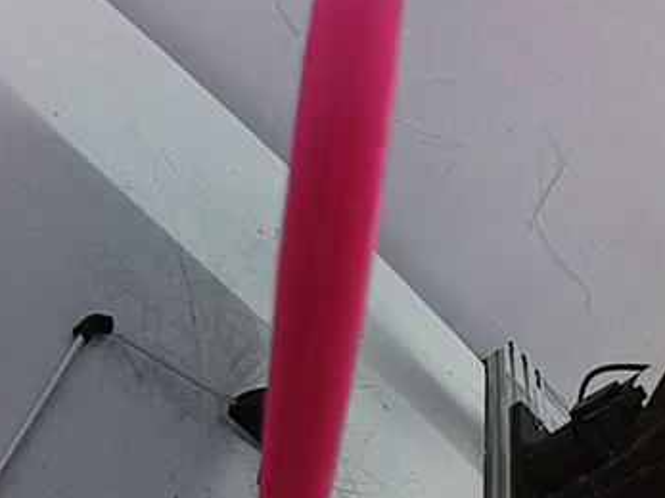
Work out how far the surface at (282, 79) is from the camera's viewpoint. 696 mm.
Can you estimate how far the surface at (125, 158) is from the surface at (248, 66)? 258 mm.
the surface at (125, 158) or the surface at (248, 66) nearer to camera The surface at (125, 158).
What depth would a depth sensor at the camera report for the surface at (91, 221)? 405 mm.
